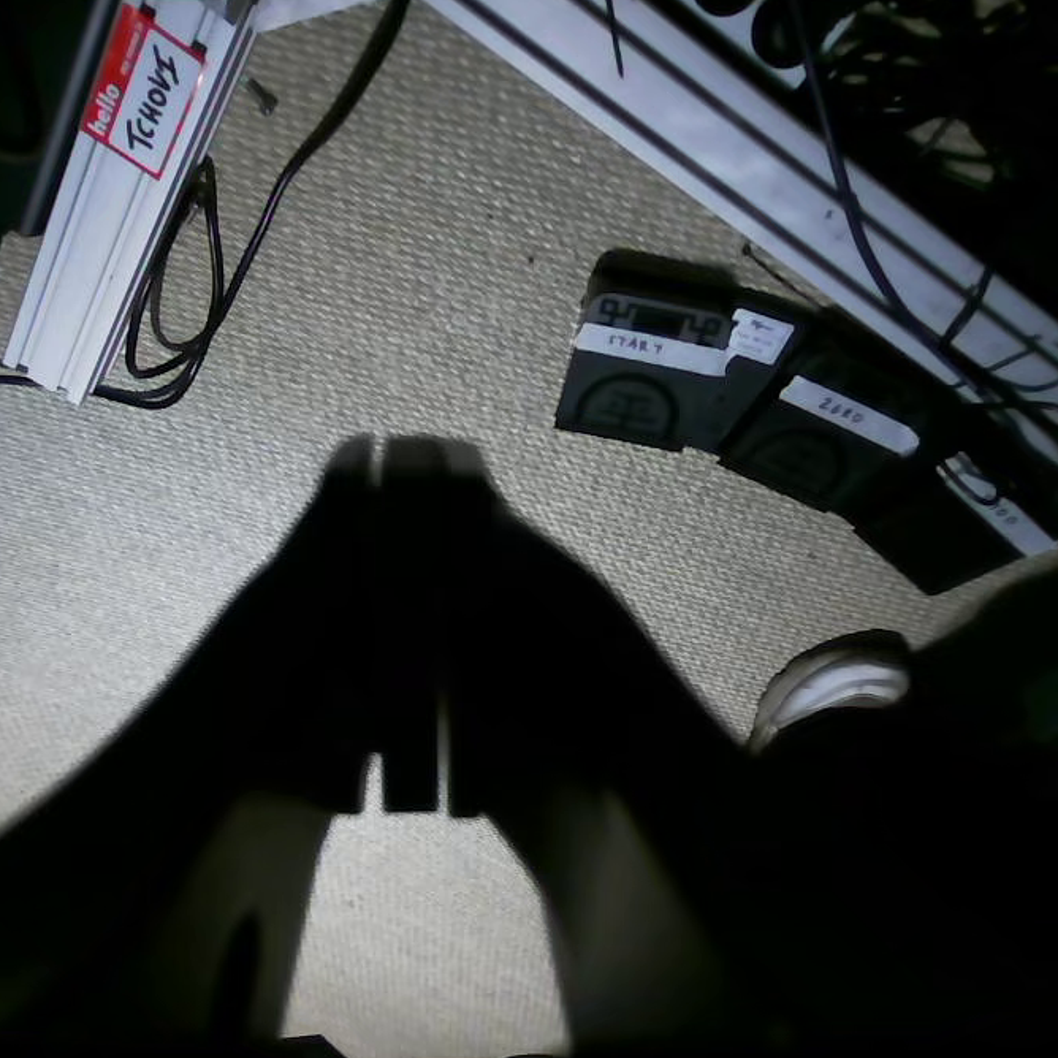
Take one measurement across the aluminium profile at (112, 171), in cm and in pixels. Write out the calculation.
Actual size ≈ 6.5 cm
Opposite edges: (70, 153), (179, 200)
Size in pixels = √((179 - 70)² + (200 - 153)²) = 119 px
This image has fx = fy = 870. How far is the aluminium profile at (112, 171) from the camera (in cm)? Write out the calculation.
Distance = focal length · actual size / size in pixels = 870 · 6.5 / 119 = 47.5 cm
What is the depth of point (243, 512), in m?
0.72
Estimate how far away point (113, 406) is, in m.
0.67
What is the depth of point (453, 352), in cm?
61.1
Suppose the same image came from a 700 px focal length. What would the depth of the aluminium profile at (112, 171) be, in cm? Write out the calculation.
Distance = focal length · actual size / size in pixels = 700 · 6.5 / 119 = 38.2 cm
